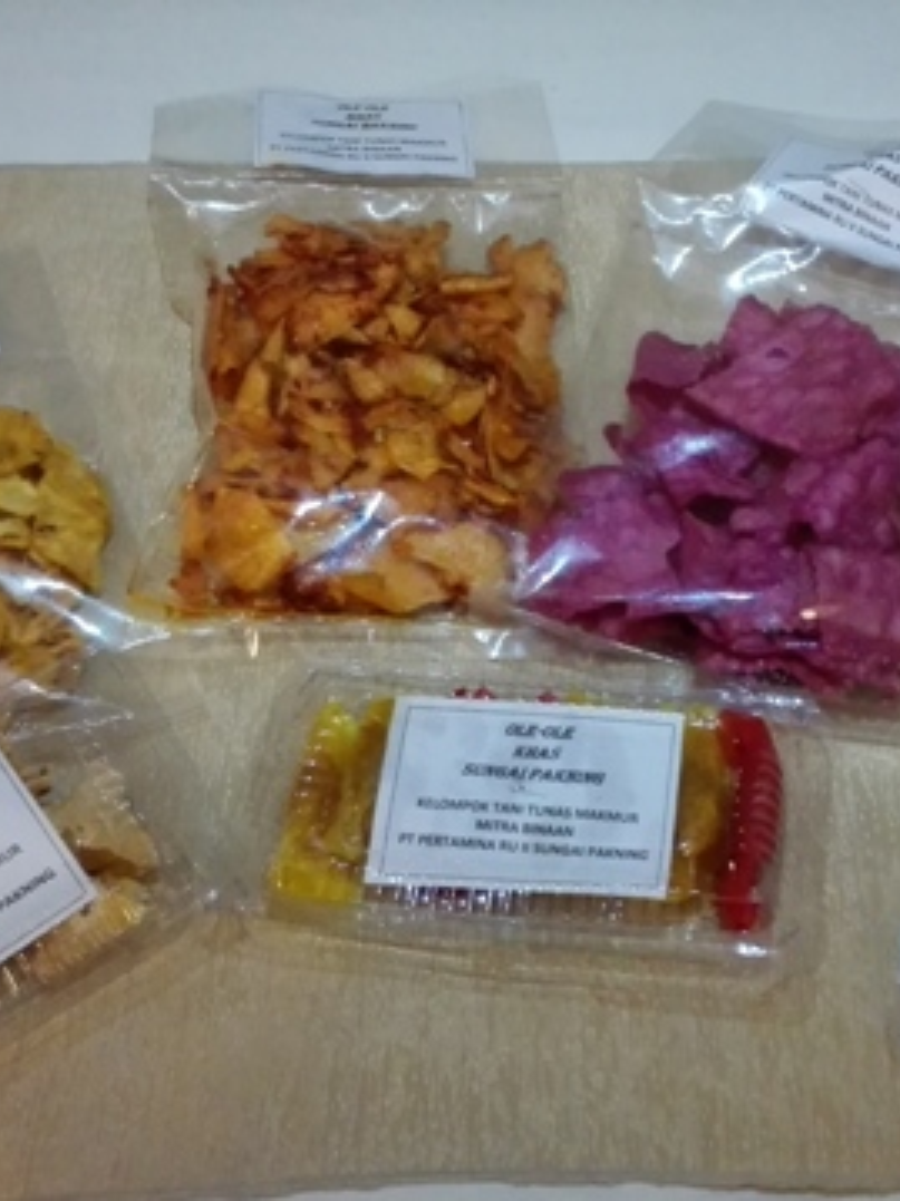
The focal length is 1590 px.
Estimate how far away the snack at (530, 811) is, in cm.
43.6
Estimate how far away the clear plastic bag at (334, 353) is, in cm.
53.7
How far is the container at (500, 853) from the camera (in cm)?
43.6
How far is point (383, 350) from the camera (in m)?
0.515
